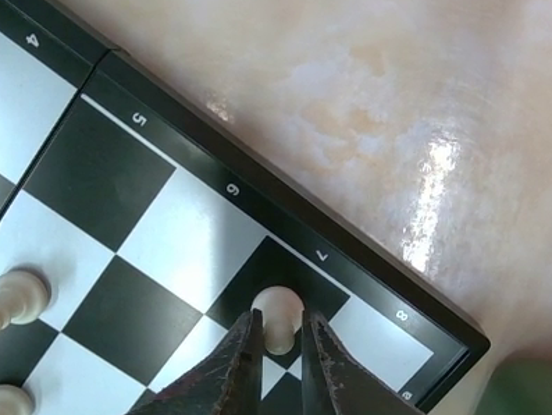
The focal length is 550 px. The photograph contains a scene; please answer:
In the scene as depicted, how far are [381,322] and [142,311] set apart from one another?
2.85 inches

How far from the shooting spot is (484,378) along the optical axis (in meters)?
0.184

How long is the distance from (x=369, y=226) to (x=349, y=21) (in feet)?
0.202

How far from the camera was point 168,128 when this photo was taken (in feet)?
0.498

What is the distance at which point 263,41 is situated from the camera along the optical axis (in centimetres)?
16.2

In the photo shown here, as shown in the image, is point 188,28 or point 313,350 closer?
point 313,350

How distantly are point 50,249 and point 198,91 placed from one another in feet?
0.208

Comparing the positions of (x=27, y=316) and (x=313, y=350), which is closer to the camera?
(x=313, y=350)

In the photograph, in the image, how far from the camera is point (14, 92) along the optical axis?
15.0cm

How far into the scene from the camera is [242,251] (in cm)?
15.9

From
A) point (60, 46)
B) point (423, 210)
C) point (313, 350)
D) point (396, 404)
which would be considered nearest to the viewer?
point (396, 404)

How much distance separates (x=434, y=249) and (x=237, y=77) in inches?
3.24

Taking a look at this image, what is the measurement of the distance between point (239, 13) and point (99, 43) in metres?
0.040

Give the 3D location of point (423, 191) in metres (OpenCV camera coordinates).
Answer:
(0.046, -0.005, 0.171)

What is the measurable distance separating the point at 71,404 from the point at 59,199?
66 mm

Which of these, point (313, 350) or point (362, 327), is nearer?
point (313, 350)

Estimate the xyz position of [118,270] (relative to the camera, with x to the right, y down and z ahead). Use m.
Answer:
(-0.046, 0.019, 0.161)

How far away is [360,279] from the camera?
0.526 feet

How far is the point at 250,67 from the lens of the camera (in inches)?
6.44

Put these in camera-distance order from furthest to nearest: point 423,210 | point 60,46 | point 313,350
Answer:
1. point 423,210
2. point 60,46
3. point 313,350

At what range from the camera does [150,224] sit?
0.517 feet

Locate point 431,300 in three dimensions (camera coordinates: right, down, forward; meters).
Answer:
(0.047, 0.028, 0.163)

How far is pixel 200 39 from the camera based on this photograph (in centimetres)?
16.2
